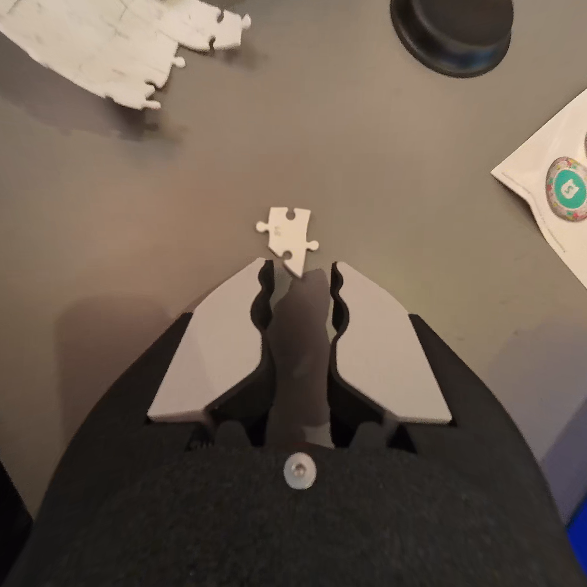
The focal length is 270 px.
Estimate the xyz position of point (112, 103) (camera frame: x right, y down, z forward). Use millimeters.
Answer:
(-102, -108, 152)

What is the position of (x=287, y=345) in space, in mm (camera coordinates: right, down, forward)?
(-3, 28, 150)

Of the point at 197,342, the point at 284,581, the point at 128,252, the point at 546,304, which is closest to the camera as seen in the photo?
the point at 284,581

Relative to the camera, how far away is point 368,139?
0.546ft

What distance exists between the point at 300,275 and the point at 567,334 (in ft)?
0.581

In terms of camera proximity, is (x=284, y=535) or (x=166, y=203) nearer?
(x=284, y=535)

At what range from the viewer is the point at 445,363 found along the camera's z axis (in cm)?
7.4

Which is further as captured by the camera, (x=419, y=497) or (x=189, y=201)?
(x=189, y=201)

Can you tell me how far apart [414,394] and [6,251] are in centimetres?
19.6

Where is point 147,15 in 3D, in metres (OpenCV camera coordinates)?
(-0.082, -0.158, 0.150)

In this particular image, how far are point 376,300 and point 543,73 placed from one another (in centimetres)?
24.0

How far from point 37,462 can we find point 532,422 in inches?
10.48

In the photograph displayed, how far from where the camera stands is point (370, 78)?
0.559 feet

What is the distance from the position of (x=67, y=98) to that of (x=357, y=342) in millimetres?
202

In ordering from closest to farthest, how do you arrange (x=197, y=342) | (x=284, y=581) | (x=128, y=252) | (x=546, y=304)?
(x=284, y=581) → (x=197, y=342) → (x=128, y=252) → (x=546, y=304)

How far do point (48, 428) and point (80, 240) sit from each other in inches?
3.67

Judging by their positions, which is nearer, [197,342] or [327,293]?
[197,342]

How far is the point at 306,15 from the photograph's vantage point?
0.556 feet

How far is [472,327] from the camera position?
0.162m

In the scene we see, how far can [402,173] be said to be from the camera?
16.7 cm

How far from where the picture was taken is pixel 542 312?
0.547 ft

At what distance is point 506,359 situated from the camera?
0.161 meters

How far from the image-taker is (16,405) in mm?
135
